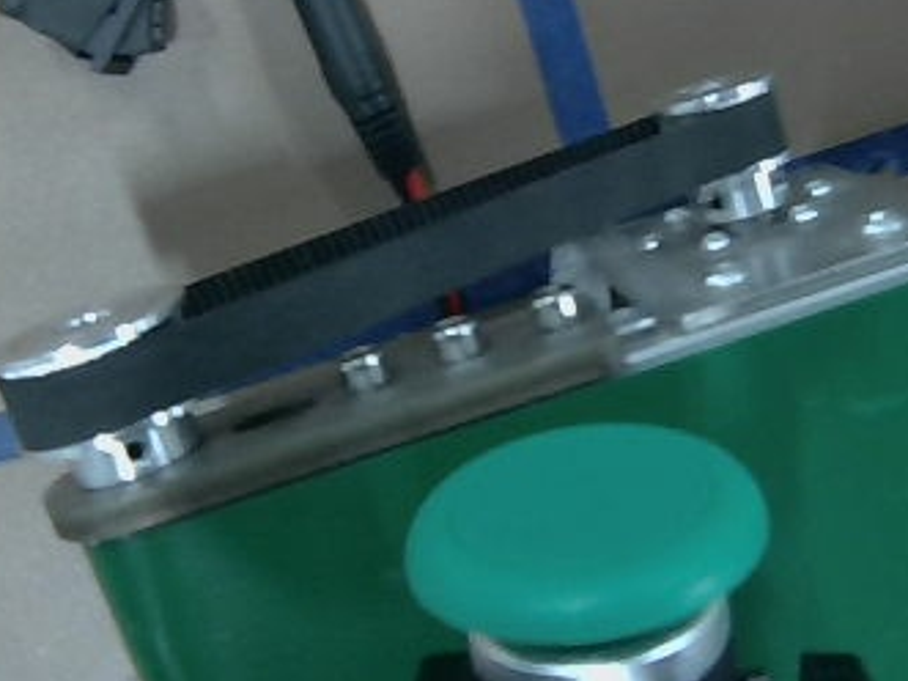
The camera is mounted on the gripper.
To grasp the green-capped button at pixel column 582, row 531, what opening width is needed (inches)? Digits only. 1.6
